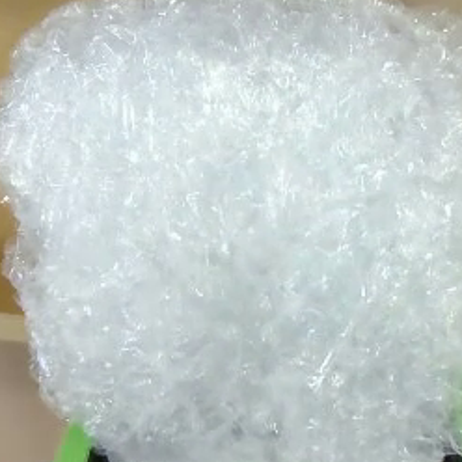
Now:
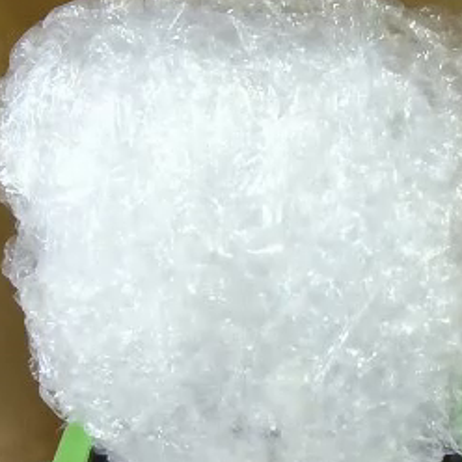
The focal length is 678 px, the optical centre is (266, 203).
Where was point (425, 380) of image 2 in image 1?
moved
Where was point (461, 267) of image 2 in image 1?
moved
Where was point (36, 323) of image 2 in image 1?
on the gripper
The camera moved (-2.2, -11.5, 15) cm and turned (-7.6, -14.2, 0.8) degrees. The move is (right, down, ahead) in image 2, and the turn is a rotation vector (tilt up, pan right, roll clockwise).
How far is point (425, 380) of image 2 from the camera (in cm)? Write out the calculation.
In image 1: it moved, so can't triangulate
Estimated depth ≈ 10.5 cm
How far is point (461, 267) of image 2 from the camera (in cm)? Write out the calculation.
In image 1: it moved, so can't triangulate
Estimated depth ≈ 10.0 cm
